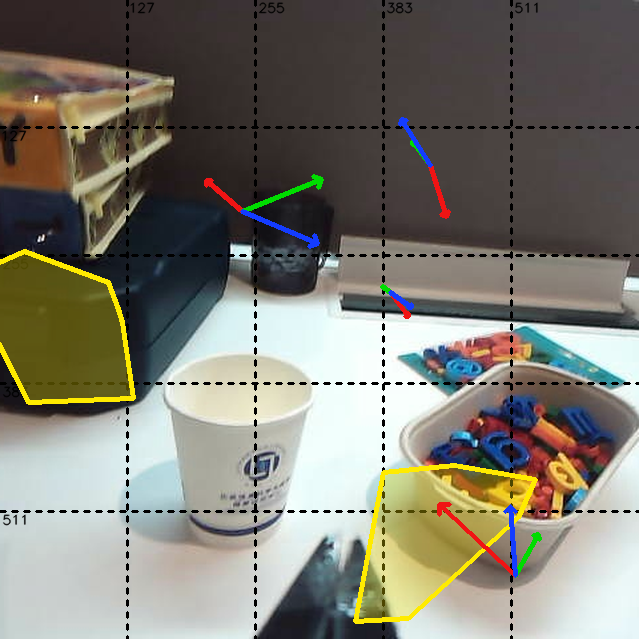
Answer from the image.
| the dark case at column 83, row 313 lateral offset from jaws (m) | 0.193 left |
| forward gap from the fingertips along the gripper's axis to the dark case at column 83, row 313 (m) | 0.273 |
